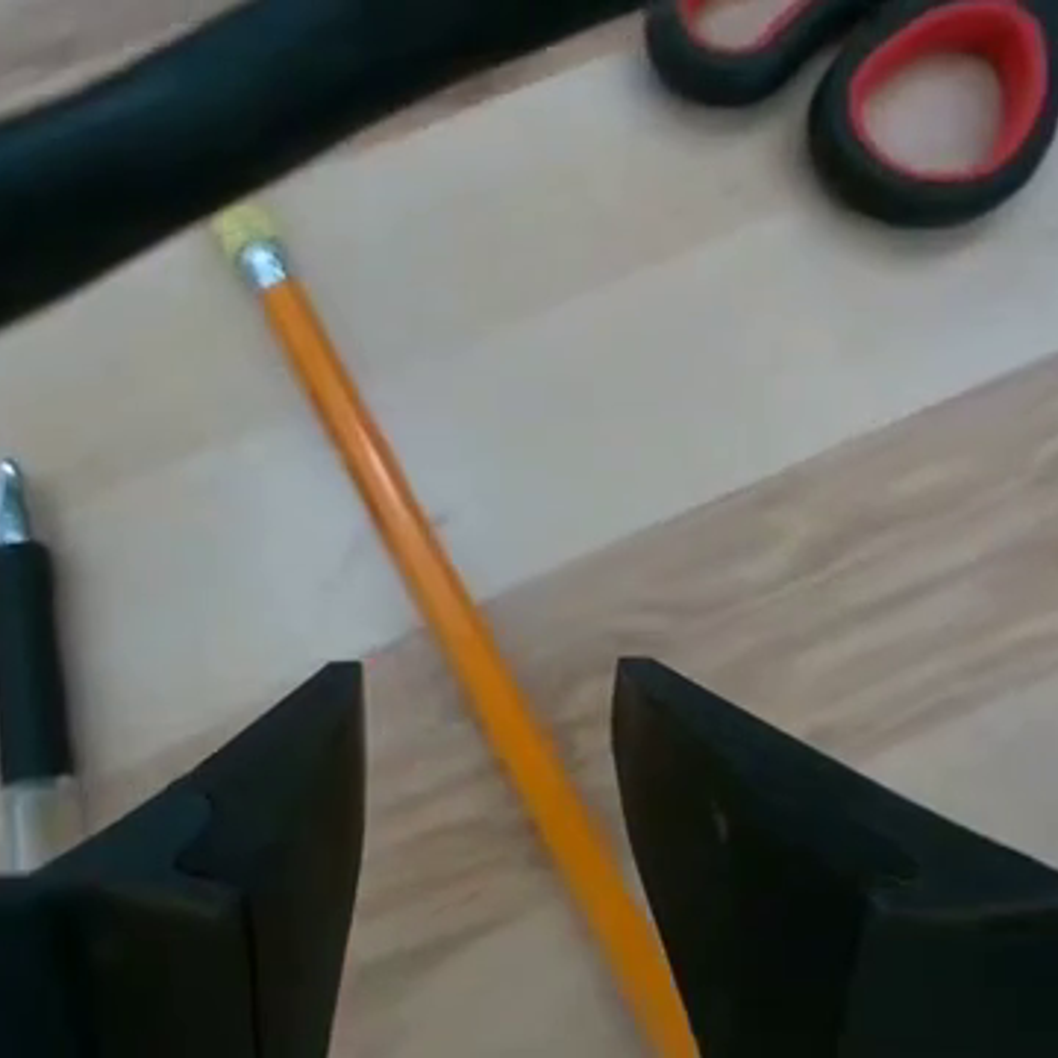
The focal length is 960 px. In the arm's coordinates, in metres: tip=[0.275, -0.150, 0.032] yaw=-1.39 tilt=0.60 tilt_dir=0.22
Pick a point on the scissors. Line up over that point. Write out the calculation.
Scissors: at (912, 201)
Where the gripper would land: (484, 727)
Error right in the picture ≈ 0.076 m
Error up in the picture ≈ 0.089 m
Picture right, in the arm's axes = (cos(yaw), sin(yaw)) = (cos(-1.39), sin(-1.39)) = (0.180, -0.984)
Picture up, in the arm's axes = (-sin(yaw), cos(yaw)) = (0.984, 0.180)
Move = error right × picture right + error up × picture up = 0.076 × (0.180, -0.984) + 0.089 × (0.984, 0.180) = (0.101, -0.059) m
Target = tip + move = (0.275, -0.150) + (0.101, -0.059) = (0.376, -0.209) m
Distance to move = √(0.101² + (-0.059)²) = 0.117 m
Lined up to begin with (within 0.02 m)? 0.117 ≥ 0.02, so no
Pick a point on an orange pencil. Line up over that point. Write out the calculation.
Orange pencil: at (409, 542)
Where the gripper would land: (484, 727)
Error right in the picture ≈ -0.012 m
Error up in the picture ≈ 0.032 m
Picture right, in the arm's axes = (cos(yaw), sin(yaw)) = (cos(-1.39), sin(-1.39)) = (0.180, -0.984)
Picture up, in the arm's axes = (-sin(yaw), cos(yaw)) = (0.984, 0.180)
Move = error right × picture right + error up × picture up = -0.012 × (0.180, -0.984) + 0.032 × (0.984, 0.180) = (0.029, 0.018) m
Target = tip + move = (0.275, -0.150) + (0.029, 0.018) = (0.304, -0.132) m
Distance to move = √(0.029² + 0.018²) = 0.034 m
Lined up to begin with (within 0.02 m)? 0.034 ≥ 0.02, so no
